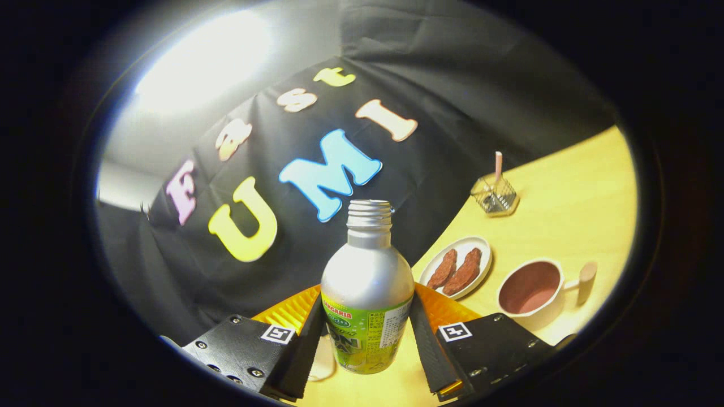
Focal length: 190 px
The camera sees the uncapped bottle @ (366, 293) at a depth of 3.6 inches.
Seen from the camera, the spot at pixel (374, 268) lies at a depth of 3.9 inches.
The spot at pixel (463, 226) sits 21.0 inches from the camera.
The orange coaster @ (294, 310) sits 3.6 inches from the camera.
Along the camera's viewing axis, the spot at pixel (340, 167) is 25.9 inches out.
